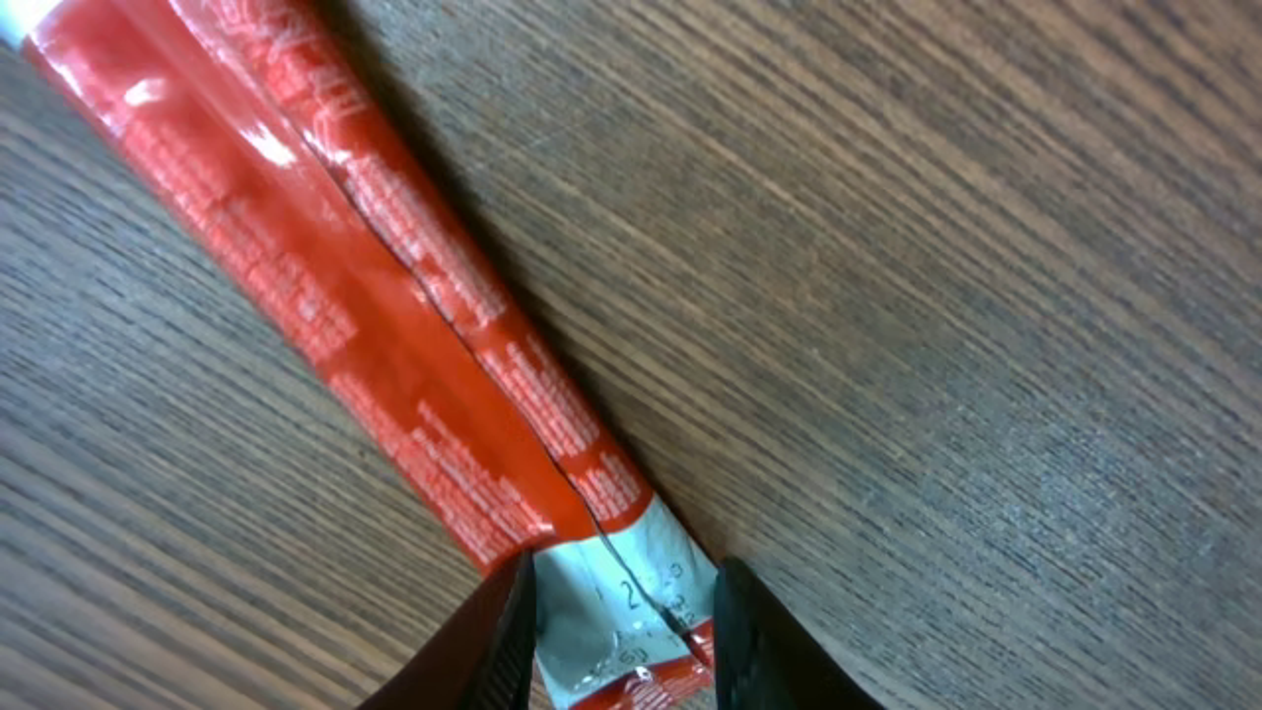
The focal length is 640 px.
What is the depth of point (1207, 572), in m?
0.091
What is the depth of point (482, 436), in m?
0.088
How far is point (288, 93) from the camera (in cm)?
7.8
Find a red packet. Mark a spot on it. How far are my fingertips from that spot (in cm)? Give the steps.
Where the fingertips would meet: pixel (623, 588), depth ≈ 9.5 cm
Red packet: pixel (211, 85), depth ≈ 7.9 cm
Forward = object depth − fingertip depth = 7.9 − 9.5 = -1.6 cm
Right of the fingertips ≈ -5.2 cm
Down from the fingertips ≈ -6.8 cm
Total distance = √(forward² + right² + down²) = √((-1.6)² + (-5.2)² + (-6.8)²) = 8.7 cm
